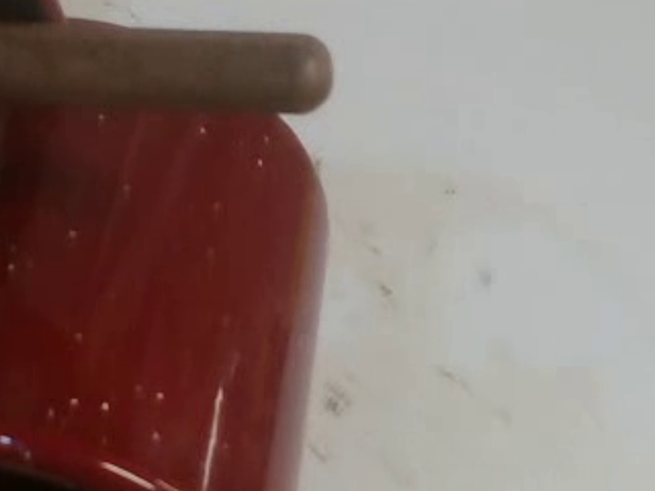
Q: Checking: how far is the surface at (164, 289) from my camera right now? In m, please.
A: 0.171 metres.
Q: Say which is nearer to the lens: the surface at (527, 113) or the surface at (23, 377).
A: The surface at (23, 377).
Q: camera to the surface at (224, 64) distance pls
In m, please.
A: 0.142 metres.
Q: Depth estimate for the surface at (191, 447), please. In m, please.
A: 0.158 metres.
Q: Looking at this photo, what's the depth of the surface at (125, 379)? In m, please.
A: 0.158 metres.
Q: How much distance separates the camera from the surface at (254, 318)? In m, please.
A: 0.181 metres.
